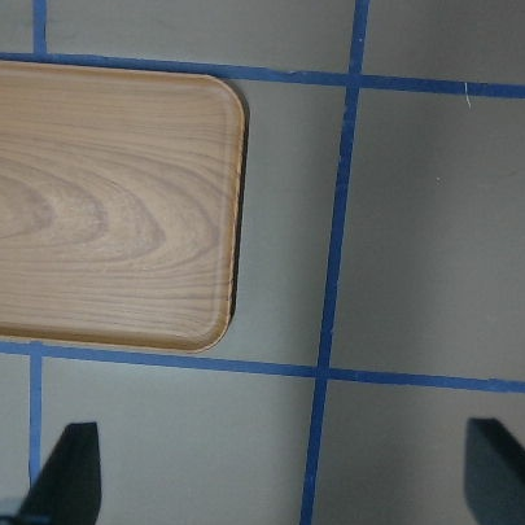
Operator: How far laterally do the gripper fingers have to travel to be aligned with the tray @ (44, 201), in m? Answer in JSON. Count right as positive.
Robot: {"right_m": -0.16}
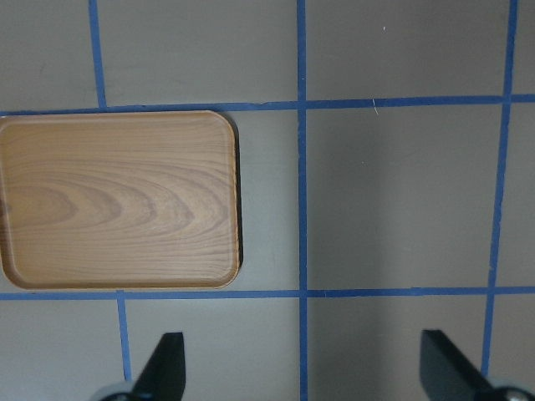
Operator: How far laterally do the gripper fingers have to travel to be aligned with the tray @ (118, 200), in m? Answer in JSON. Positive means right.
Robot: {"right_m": -0.20}
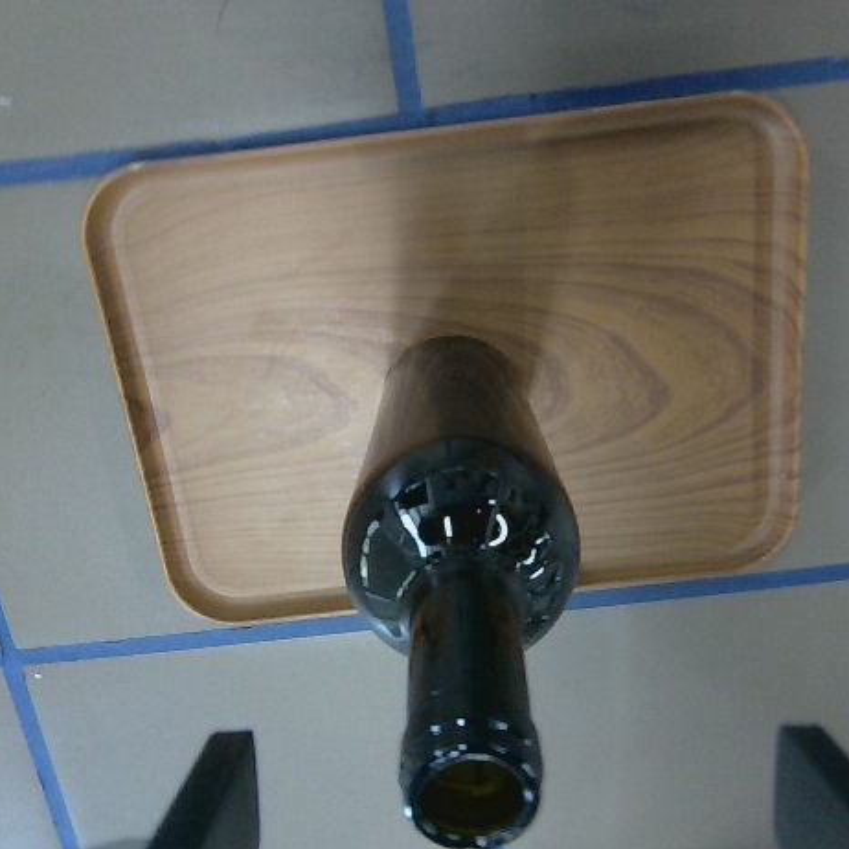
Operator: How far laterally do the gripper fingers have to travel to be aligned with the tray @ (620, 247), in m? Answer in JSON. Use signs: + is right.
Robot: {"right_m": 0.07}
